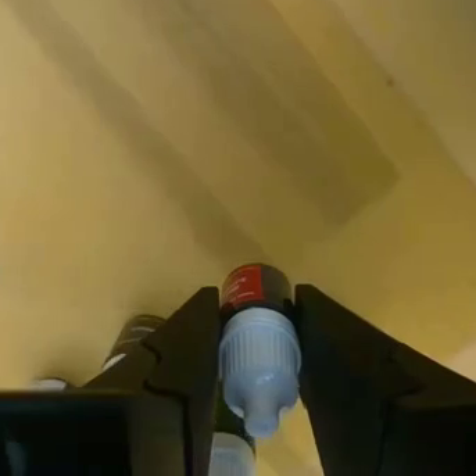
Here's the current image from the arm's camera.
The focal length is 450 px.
Prompt: is the white cap @ [258, 344] thinner than 4 cm across
(yes/no)
Response: yes

Prompt: Camera-to-white cap @ [258, 344] range?
Response: 8 cm

Prompt: Can u tell how long the white cap @ [258, 344] is
Response: 2 cm

